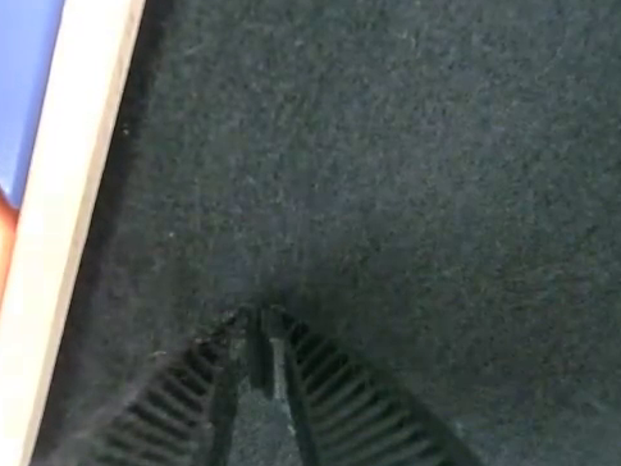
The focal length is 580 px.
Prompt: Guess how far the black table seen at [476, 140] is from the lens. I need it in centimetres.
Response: 11.2 centimeters.

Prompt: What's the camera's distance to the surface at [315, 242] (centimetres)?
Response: 11.7 centimeters.

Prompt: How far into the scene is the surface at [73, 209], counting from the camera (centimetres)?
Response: 11.1 centimeters.

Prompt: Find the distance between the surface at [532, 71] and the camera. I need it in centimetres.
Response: 10.9 centimeters.

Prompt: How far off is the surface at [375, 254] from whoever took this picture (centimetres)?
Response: 11.8 centimeters.

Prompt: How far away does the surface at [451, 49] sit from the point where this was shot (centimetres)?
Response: 10.8 centimeters.

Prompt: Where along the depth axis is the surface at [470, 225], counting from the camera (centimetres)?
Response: 11.7 centimeters.

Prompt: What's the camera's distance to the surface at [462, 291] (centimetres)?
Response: 12.1 centimeters.

